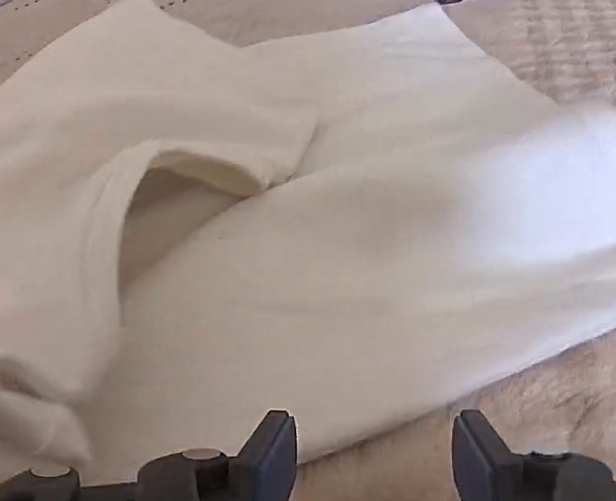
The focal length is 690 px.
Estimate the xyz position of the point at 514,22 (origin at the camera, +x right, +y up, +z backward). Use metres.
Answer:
(0.147, 0.166, -0.465)

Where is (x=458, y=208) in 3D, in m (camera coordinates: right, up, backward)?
(0.056, 0.016, -0.253)

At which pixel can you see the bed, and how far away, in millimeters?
(614, 391), 201 millimeters

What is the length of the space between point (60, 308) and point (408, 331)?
114 mm

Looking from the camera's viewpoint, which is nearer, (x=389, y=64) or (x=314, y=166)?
(x=314, y=166)

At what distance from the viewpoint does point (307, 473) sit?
197 mm

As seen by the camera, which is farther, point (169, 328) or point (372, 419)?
point (169, 328)

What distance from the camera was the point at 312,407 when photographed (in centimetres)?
21.0

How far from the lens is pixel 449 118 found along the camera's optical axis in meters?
0.337

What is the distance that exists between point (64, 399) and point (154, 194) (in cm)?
11.5

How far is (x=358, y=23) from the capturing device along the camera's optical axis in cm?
51.6

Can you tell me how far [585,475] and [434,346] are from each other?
139 mm

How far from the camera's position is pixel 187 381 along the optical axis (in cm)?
20.7

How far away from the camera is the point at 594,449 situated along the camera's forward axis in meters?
0.185

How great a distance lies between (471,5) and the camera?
510 mm

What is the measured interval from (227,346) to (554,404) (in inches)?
4.30

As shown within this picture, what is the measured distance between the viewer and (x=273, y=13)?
0.563 m

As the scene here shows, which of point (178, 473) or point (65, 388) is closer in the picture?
point (178, 473)
